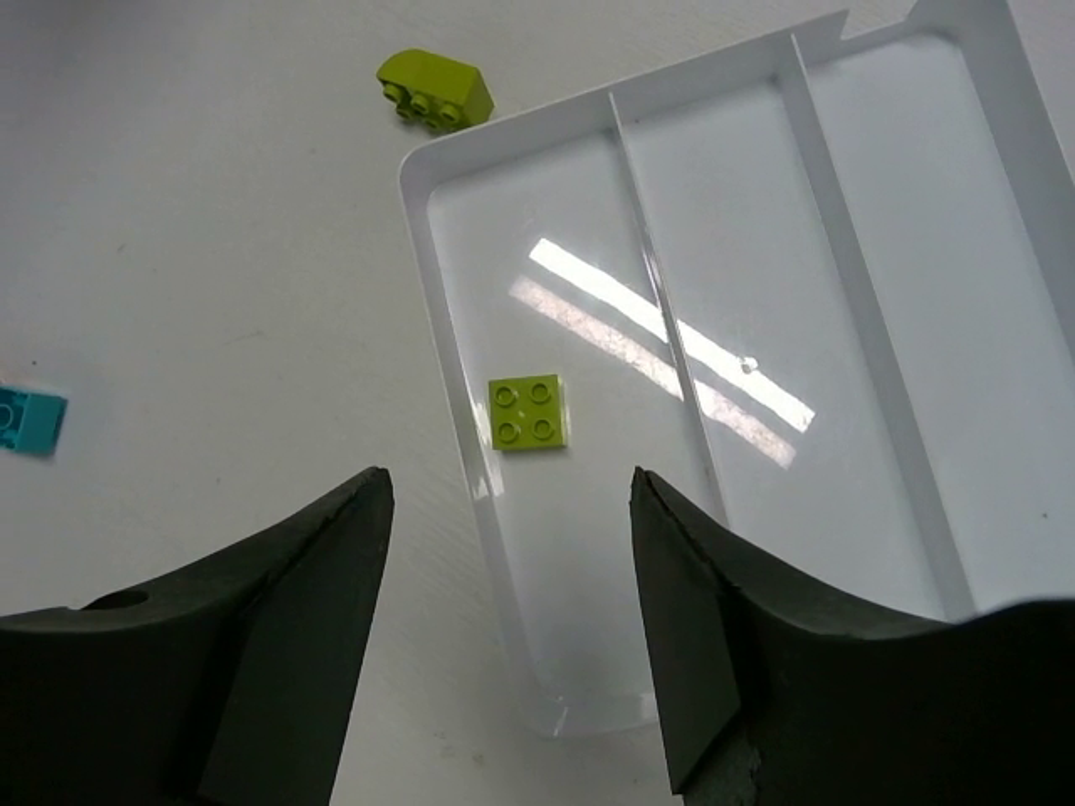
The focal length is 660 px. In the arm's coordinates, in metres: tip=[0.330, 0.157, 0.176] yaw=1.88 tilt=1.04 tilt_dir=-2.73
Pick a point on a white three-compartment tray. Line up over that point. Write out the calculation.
White three-compartment tray: pixel (781, 252)
Where the gripper would land: (581, 497)
Gap right in the image ≈ 0.092 m
Gap up in the image ≈ 0.111 m
Image right, in the arm's axes = (cos(yaw), sin(yaw)) = (cos(1.88), sin(1.88)) = (-0.304, 0.953)
Image up, in the arm's axes = (-sin(yaw), cos(yaw)) = (-0.953, -0.304)
Move = gap right × image right + gap up × image up = 0.092 × (-0.304, 0.953) + 0.111 × (-0.953, -0.304) = (-0.134, 0.054) m
Target = tip + move = (0.330, 0.157) + (-0.134, 0.054) = (0.196, 0.211) m
Length of the move = √((-0.134)² + 0.054²) = 0.144 m
Already lined up (within 0.02 m)? 0.144 ≥ 0.02, so no
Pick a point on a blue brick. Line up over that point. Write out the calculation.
Blue brick: pixel (31, 418)
Where the gripper would land: (581, 497)
Gap right in the image ≈ -0.290 m
Gap up in the image ≈ 0.039 m
Image right, in the arm's axes = (cos(yaw), sin(yaw)) = (cos(1.88), sin(1.88)) = (-0.304, 0.953)
Image up, in the arm's axes = (-sin(yaw), cos(yaw)) = (-0.953, -0.304)
Move = gap right × image right + gap up × image up = -0.290 × (-0.304, 0.953) + 0.039 × (-0.953, -0.304) = (0.051, -0.288) m
Target = tip + move = (0.330, 0.157) + (0.051, -0.288) = (0.381, -0.131) m
Length of the move = √(0.051² + (-0.288)²) = 0.292 m
Already lined up (within 0.02 m)? 0.292 ≥ 0.02, so no
